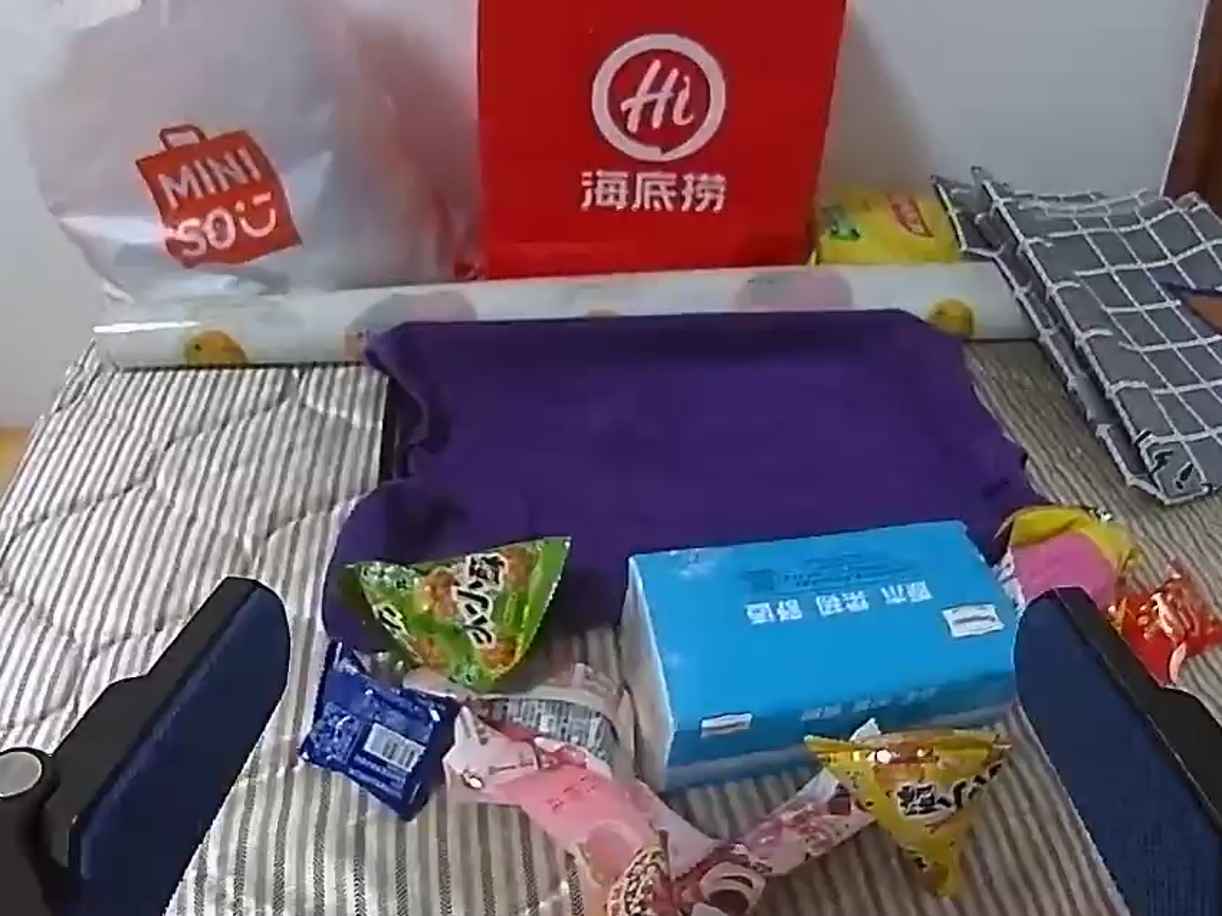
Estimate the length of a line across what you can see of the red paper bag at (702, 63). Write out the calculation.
Real size ≈ 22.5 cm
Endpoints: (478, 70), (836, 59)
Apparent size = √((836 - 478)² + (70 - 59)²) = 358 px
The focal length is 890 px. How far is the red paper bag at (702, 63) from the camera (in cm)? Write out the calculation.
Distance from the camera = focal length · real size / apparent size = 890 · 22.5 / 358 = 55.9 cm
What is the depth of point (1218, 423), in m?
0.506
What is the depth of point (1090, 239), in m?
0.650
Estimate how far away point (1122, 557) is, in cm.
34.3
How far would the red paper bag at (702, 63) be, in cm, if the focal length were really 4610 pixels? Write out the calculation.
Distance from the camera = focal length · real size / apparent size = 4610 · 22.5 / 358 = 289.7 cm
